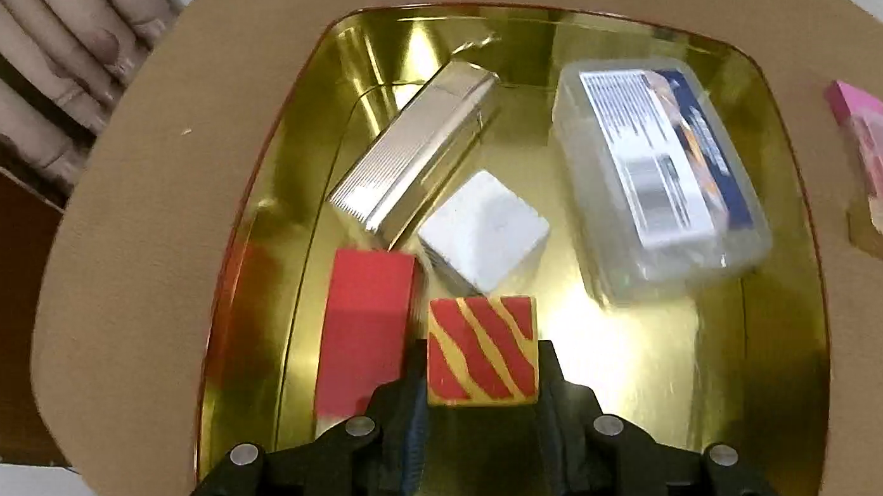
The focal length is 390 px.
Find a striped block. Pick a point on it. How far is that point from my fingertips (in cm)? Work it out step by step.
Where the fingertips would meet: pixel (484, 351), depth ≈ 13.1 cm
Striped block: pixel (483, 351), depth ≈ 9.9 cm
Forward = object depth - fingertip depth = 9.9 - 13.1 = -3.2 cm
Right of the fingertips ≈ 0.0 cm
Down from the fingertips ≈ -0.8 cm
Total distance = sqrt(forward^2 + right^2 + down^2) = sqrt((-3.2)^2 + 0.0^2 + (-0.8)^2) = 3.3 cm
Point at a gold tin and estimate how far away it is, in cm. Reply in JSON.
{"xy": [799, 266], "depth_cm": 10.7}
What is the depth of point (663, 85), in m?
0.125
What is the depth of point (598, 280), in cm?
13.8
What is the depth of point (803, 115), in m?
0.163
